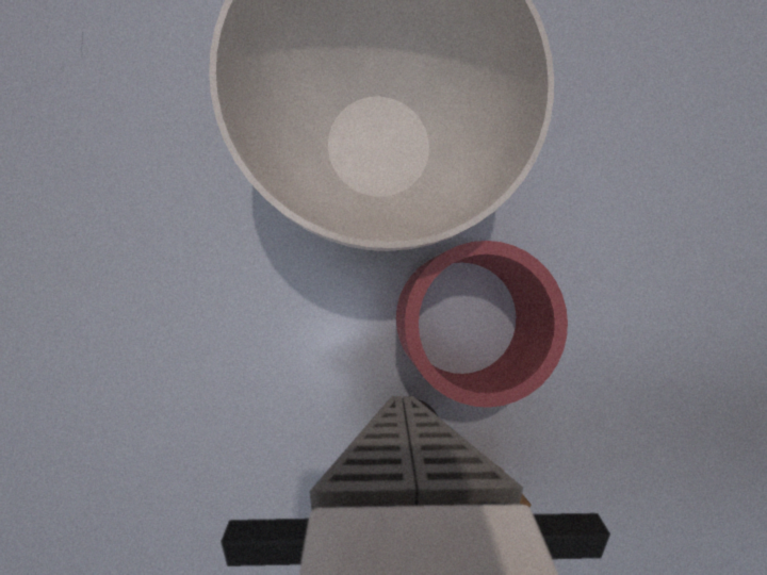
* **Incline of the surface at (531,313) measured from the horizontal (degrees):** 90
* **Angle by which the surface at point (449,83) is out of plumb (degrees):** 46
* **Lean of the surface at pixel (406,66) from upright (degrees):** 47
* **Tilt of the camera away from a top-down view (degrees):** 4
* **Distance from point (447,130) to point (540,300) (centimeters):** 12.3
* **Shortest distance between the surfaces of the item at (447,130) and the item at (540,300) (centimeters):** 0.8
